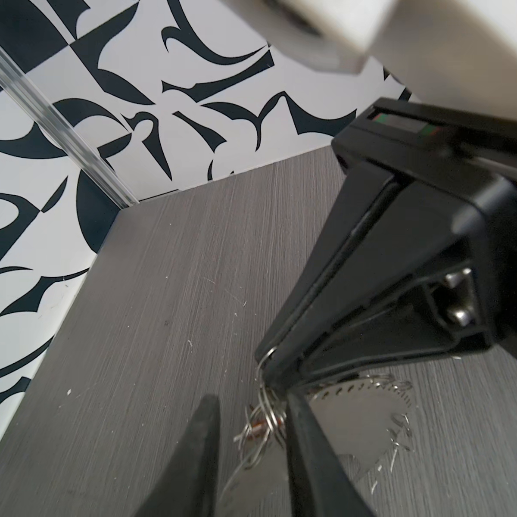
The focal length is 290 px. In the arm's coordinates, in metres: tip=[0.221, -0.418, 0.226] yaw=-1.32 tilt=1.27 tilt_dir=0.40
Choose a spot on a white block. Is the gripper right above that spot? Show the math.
White block: at (498, 57)
Going straight down, the gripper lands at: (360, 489)
Gap right in the image: about 0.081 m
Gap up in the image: about 0.034 m
Image right, in the arm's axes = (cos(yaw), sin(yaw)) = (cos(-1.32), sin(-1.32)) = (0.248, -0.969)
Image up, in the arm's axes = (-sin(yaw), cos(yaw)) = (0.969, 0.248)
Move = gap right * image right + gap up * image up = 0.081 * (0.248, -0.969) + 0.034 * (0.969, 0.248) = (0.053, -0.070) m
New position = tip + move = (0.221, -0.418) + (0.053, -0.070) = (0.274, -0.488) m
Length of the move = sqrt(0.053^2 + (-0.070)^2) = 0.088 m
Lined up (within 0.02 m)? 0.088 >= 0.02, so no
